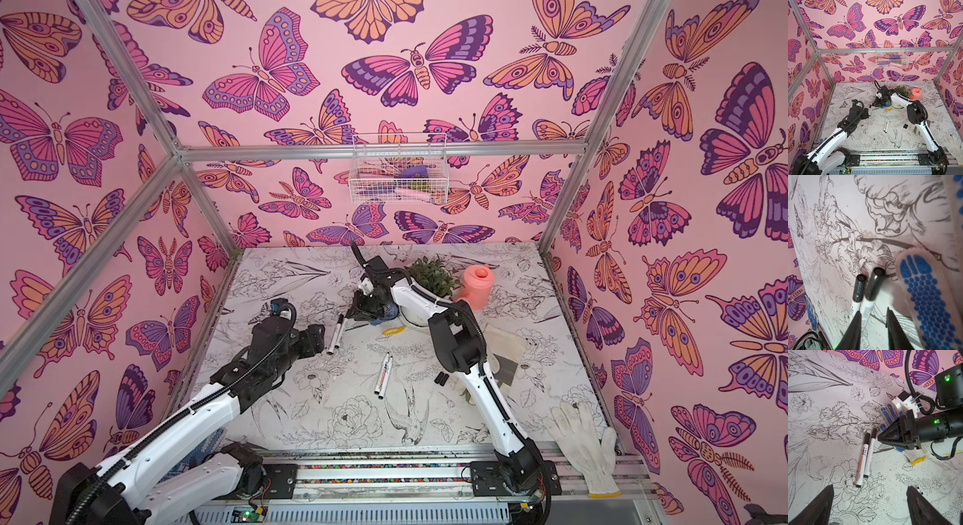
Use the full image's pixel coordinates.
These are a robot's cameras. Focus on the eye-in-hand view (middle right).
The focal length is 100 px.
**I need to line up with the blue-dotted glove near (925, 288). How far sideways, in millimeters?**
Right: 37mm

